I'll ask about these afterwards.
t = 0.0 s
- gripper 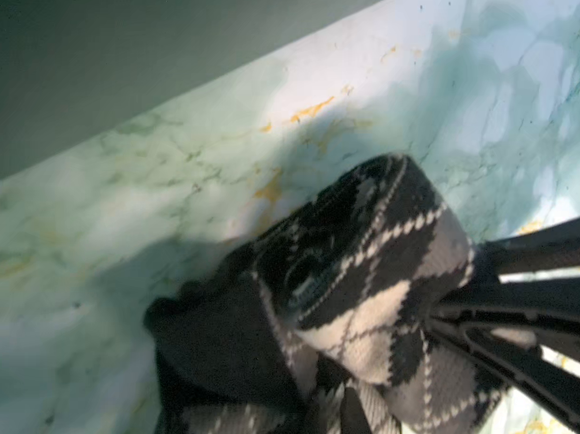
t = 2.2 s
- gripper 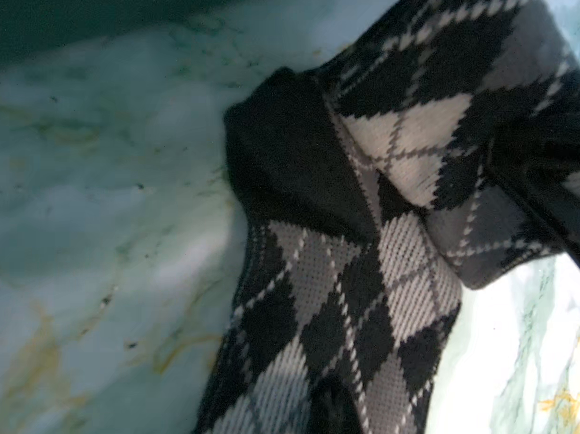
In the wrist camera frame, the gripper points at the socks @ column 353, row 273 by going up.
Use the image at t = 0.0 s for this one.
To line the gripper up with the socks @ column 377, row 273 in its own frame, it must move 4 centimeters up.
